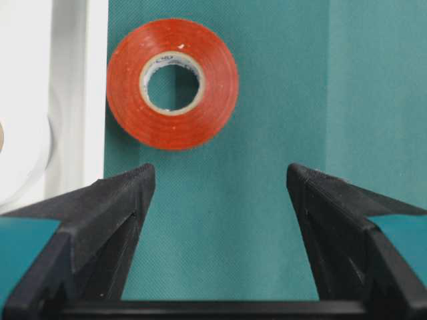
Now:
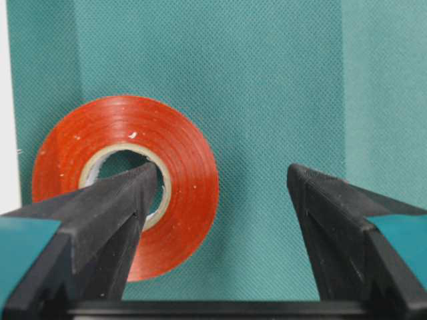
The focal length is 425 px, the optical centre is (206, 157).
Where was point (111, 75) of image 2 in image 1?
[164, 12]
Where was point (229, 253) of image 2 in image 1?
[239, 146]
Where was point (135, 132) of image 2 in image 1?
[182, 44]
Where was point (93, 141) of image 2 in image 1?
[152, 48]
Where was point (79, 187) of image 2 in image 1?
[140, 79]
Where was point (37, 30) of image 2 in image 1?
out of view
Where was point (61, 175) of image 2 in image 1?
[128, 69]
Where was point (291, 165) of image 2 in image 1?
on the gripper
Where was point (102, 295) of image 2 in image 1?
on the gripper
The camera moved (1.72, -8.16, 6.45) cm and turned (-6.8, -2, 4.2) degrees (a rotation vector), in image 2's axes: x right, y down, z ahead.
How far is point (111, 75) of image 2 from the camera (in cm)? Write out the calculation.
Same point in image 1: (164, 12)
Lens distortion: small
With the camera's turn undone = (164, 12) rotated by (6.8, 2, -4.2) degrees = (164, -43)
Shift in y = -43 − 75 = -118 px
Pixels from centre = -43 − 157 = -200 px
Depth = (focal length × move down − pixels from centre × move ahead) ÷ shift = (425 × (-8.16) − (-200) × 6.45) ÷ (-118) = (-3468 − (-1290)) ÷ (-118) = -2178 ÷ (-118) = 18.5 cm
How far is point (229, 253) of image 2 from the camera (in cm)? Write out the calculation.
Same point in image 1: (239, 146)
Lens distortion: small
With the camera's turn undone = (239, 146) rotated by (6.8, 2, -4.2) degrees = (252, 92)
Shift in y = 92 − 253 = -161 px
Pixels from centre = 92 − 157 = -65 px
Depth = (focal length × move down − pixels from centre × move ahead) ÷ shift = (425 × (-8.16) − (-65) × 6.45) ÷ (-161) = (-3468 − (-419.25)) ÷ (-161) = -3048.75 ÷ (-161) = 18.9 cm
